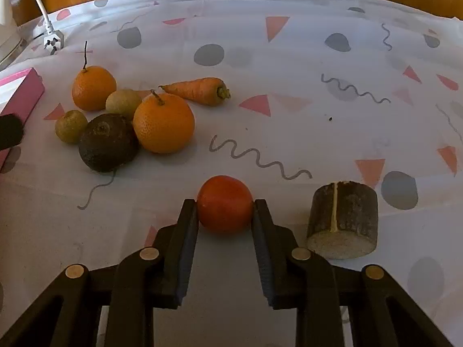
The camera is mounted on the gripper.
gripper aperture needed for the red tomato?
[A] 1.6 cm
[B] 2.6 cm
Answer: [B] 2.6 cm
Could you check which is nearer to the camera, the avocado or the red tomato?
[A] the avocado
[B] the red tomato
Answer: [B] the red tomato
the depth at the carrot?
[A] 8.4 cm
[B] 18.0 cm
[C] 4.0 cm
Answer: [B] 18.0 cm
